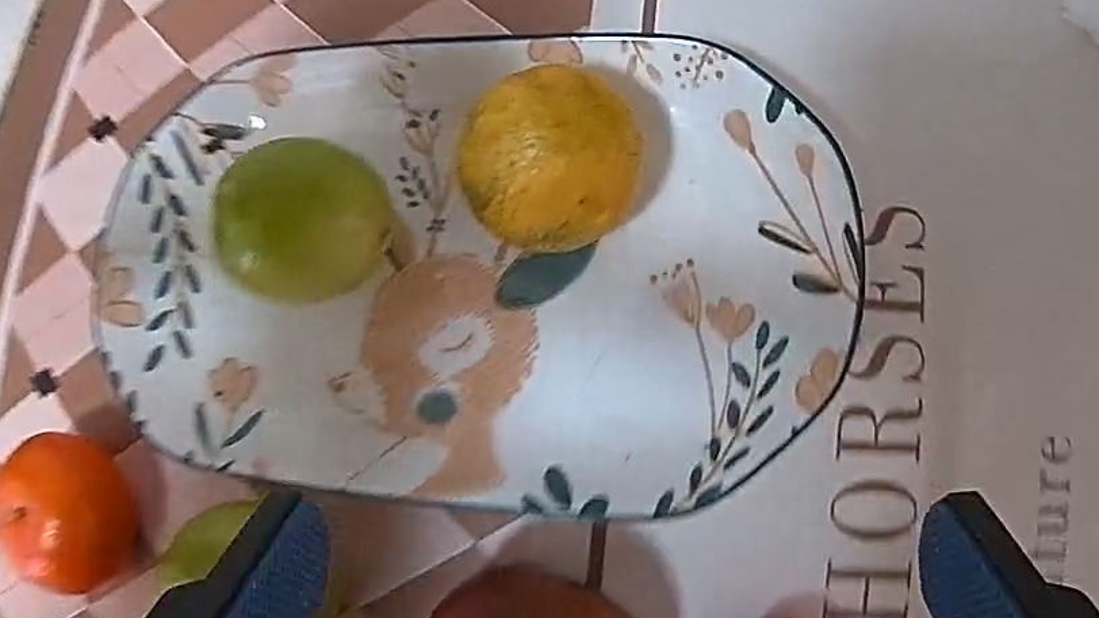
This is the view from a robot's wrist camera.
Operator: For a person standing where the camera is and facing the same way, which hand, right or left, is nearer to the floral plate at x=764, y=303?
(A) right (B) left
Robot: (A)
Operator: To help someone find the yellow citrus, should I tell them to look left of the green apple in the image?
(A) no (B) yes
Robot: (A)
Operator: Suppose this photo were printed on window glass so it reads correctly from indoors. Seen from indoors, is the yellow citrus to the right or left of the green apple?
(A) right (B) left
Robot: (A)
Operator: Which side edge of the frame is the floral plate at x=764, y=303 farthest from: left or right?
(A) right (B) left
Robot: (B)
